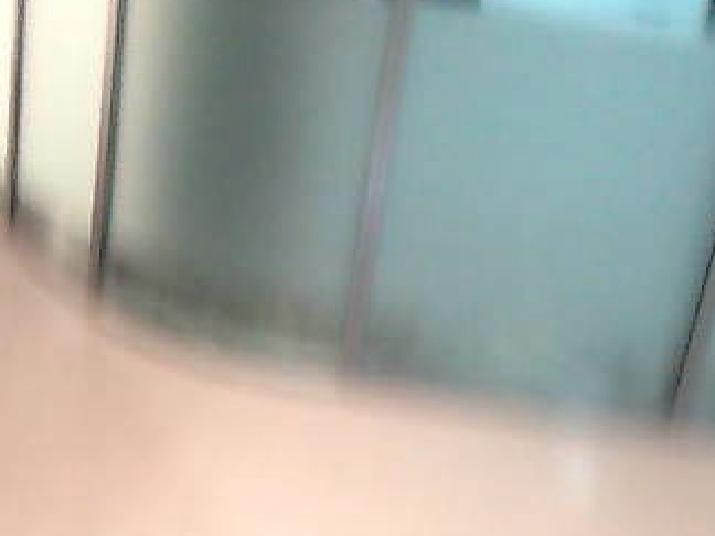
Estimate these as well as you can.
[INFO] depth to the spot at <250, 462> (m): 2.3
[INFO] dist the spot at <248, 245> to the spot at <250, 462> (m): 0.7
[INFO] camera depth of the spot at <248, 245> (m): 2.7
[INFO] measured distance the spot at <579, 384> to the spot at <636, 504> (m): 0.5
[INFO] the spot at <177, 393> observed depth (m): 2.5
[INFO] more distant of the spot at <579, 384> / the spot at <636, 504>: spot at <579, 384>
